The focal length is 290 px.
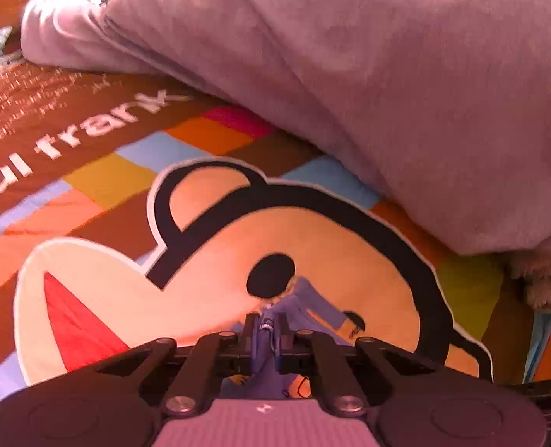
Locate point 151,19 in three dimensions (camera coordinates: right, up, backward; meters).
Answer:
(-0.170, 0.298, -0.305)

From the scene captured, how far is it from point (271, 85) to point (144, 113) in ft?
0.580

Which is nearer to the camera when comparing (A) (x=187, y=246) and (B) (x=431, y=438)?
(B) (x=431, y=438)

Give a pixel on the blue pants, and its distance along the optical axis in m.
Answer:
(308, 303), 0.192 m

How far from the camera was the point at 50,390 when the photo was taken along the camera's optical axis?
47 mm

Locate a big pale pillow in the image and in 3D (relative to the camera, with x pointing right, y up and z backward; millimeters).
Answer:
(378, 79), at (74, 106, -181)

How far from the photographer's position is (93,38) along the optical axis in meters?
0.390

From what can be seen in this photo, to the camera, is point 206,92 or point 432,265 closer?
point 432,265

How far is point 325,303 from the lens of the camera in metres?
0.198

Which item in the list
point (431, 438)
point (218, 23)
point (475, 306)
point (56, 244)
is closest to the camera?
point (431, 438)

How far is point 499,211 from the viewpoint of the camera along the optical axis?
0.163m

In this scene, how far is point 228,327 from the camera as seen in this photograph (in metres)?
0.178

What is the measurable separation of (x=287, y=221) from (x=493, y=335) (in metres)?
0.225

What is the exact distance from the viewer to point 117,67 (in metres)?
0.406

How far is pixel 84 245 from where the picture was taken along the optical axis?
0.642ft

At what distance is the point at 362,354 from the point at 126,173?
0.861 ft

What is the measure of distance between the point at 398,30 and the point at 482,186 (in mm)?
123

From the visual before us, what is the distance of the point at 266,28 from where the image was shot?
0.711 ft

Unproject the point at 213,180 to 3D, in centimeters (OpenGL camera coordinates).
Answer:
(-5.8, 4.1, -26.4)
